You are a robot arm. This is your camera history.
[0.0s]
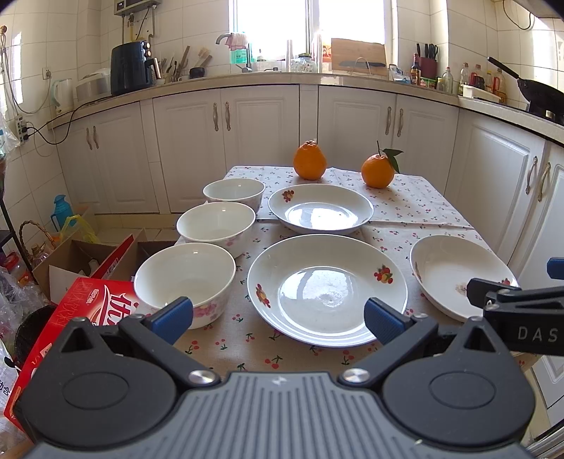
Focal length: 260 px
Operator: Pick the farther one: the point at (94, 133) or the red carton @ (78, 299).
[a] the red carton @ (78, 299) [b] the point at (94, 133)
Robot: b
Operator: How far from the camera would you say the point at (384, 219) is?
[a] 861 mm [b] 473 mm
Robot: b
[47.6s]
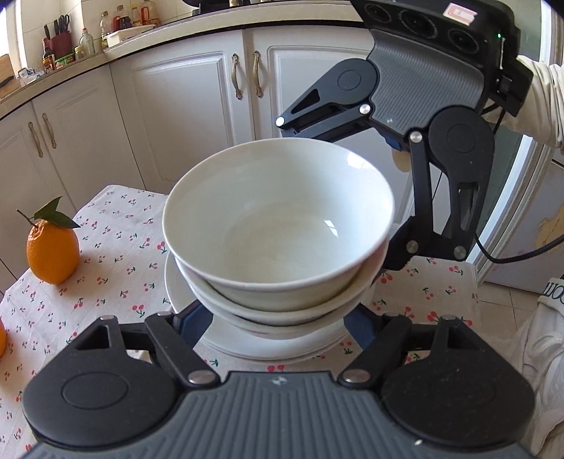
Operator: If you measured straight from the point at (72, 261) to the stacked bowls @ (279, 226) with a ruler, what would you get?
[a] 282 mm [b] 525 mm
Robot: a
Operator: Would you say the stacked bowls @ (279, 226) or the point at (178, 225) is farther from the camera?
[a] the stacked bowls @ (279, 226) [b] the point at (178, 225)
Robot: a
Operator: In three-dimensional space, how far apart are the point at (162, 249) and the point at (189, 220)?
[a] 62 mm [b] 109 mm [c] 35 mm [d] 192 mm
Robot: d
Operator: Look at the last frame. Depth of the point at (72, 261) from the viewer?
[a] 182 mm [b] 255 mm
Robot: b
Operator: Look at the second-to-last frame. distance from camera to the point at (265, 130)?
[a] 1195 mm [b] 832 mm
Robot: a
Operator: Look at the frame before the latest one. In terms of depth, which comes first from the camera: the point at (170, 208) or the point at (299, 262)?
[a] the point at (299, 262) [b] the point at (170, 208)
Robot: a
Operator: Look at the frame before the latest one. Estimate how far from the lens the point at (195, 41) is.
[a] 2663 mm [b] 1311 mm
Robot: b
